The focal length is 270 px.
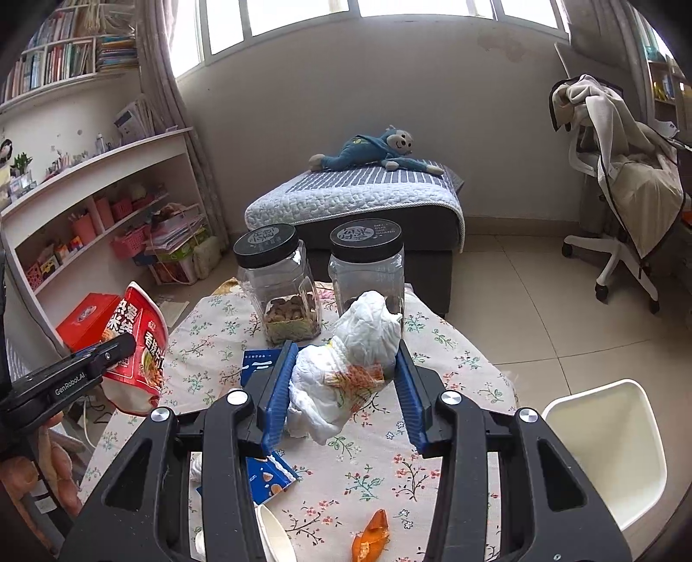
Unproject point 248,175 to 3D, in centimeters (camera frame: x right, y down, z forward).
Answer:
(-49.3, -54.1, 121.2)

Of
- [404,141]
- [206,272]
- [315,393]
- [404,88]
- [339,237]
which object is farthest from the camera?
[206,272]

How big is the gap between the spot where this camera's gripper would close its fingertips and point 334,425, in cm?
3.8

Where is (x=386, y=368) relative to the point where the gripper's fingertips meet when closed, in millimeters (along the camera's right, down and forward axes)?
(15, -1, -24)

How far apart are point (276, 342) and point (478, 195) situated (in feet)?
3.601

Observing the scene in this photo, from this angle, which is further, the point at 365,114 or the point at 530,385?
the point at 365,114

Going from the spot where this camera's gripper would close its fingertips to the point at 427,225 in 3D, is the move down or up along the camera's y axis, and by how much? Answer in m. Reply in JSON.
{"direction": "up", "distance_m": 0.164}

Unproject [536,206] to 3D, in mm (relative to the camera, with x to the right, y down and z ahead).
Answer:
(926, -370, 1025)

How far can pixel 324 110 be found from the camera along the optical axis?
97.8 centimetres

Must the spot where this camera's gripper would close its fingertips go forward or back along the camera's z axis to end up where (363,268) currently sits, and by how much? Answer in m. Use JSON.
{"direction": "forward", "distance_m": 0.187}

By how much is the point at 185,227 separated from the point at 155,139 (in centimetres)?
45.7

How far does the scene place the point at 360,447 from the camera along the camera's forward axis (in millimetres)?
258

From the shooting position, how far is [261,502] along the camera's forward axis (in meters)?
0.194

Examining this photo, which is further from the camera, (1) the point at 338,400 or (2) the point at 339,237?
(2) the point at 339,237

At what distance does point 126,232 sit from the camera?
3.337ft

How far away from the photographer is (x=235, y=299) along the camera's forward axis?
51.4 cm

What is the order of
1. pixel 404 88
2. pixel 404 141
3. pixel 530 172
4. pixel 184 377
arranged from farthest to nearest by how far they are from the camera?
pixel 530 172, pixel 404 88, pixel 404 141, pixel 184 377

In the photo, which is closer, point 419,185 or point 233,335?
point 233,335

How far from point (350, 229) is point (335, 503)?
0.332 meters

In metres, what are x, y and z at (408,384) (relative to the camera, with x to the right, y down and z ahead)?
(0.022, 0.036, 0.087)

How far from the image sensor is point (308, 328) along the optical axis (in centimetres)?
40.2

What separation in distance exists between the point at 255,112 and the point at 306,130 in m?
0.276

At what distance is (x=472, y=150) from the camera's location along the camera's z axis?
0.963 metres

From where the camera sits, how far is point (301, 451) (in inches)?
10.24

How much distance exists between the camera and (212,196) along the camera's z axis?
125.1cm

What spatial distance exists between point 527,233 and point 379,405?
4.054 feet

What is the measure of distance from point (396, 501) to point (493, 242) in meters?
1.156
